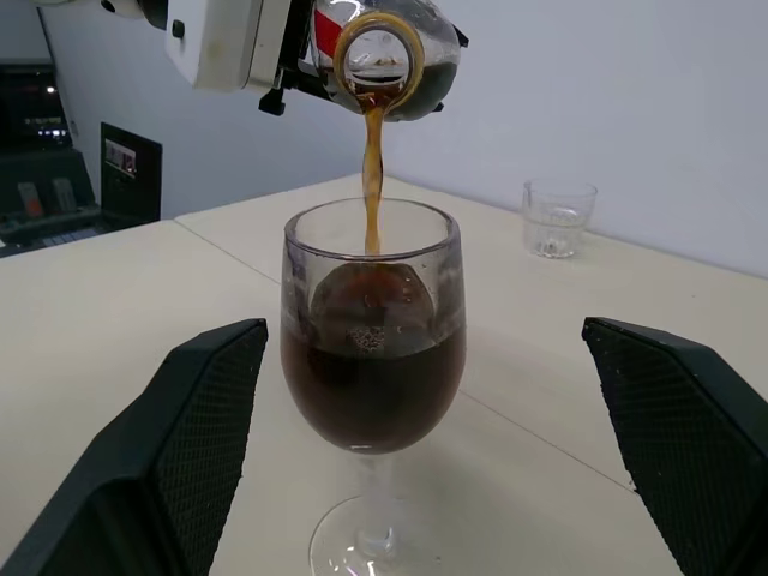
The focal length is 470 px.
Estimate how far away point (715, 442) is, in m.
0.064
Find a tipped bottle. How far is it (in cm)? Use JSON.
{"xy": [387, 53], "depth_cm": 14.4}
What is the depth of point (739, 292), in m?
0.503
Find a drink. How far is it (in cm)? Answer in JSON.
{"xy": [371, 181], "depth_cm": 17.6}
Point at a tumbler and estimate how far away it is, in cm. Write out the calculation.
Position in the image: (556, 216)
Endpoints: (524, 216), (587, 223)
Size in pixels = sqrt((587 - 524)^2 + (223 - 216)^2) = 63 px
Real size: about 7.0 cm
Distance from the camera = focal length * real size / size in pixels = 470 * 7.0 / 63 = 52.2 cm
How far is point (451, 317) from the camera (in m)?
0.161
